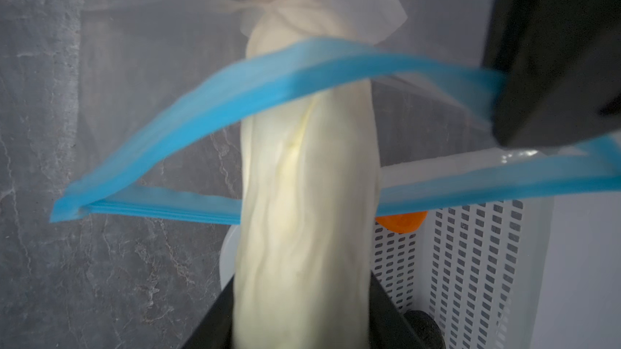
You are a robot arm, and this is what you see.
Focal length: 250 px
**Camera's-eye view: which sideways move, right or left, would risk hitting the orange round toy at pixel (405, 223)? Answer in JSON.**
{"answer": "right"}

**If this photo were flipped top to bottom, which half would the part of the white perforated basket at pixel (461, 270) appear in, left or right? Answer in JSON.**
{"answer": "right"}

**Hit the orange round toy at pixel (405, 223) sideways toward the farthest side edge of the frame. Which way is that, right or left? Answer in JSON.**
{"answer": "left"}

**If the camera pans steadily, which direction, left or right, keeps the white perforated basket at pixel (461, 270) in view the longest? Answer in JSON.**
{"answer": "right"}

